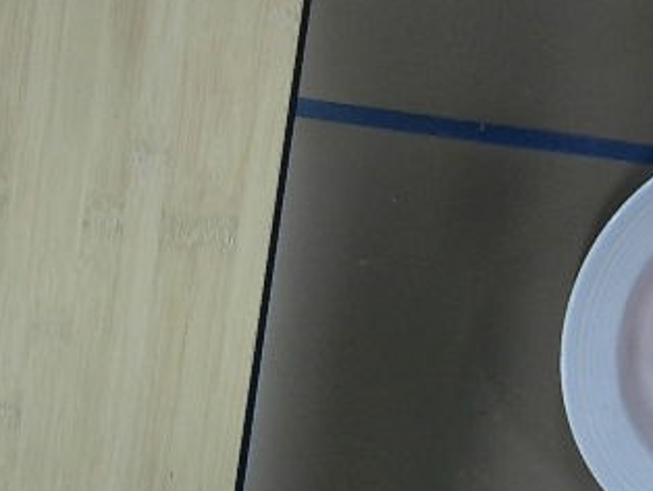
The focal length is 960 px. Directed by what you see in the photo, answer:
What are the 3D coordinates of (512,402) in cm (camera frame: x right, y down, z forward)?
(10.0, 8.5, 51.9)

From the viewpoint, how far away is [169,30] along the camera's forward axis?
477mm

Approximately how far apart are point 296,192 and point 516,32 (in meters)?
0.138

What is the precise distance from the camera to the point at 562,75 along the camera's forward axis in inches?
19.42

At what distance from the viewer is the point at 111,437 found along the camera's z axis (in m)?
0.503

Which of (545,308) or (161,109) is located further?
(545,308)

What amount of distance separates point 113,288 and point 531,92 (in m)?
0.236

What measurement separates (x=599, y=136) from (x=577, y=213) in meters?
0.041

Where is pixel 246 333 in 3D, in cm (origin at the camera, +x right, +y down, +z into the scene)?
(-4.1, 4.6, 49.8)

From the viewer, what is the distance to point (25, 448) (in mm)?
503

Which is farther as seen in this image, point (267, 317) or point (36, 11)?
point (267, 317)

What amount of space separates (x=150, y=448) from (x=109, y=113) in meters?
0.174

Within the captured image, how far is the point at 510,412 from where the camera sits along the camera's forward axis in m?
0.519

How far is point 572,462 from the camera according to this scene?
525mm

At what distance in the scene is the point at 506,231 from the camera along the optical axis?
50.5 centimetres

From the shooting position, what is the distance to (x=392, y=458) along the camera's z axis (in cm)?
51.9

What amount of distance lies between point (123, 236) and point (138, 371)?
0.232 ft

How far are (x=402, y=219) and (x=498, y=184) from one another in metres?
0.053

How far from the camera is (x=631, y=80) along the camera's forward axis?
1.624 feet

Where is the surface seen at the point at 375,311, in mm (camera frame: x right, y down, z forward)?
(26, 35, 508)

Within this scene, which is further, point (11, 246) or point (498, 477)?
point (498, 477)
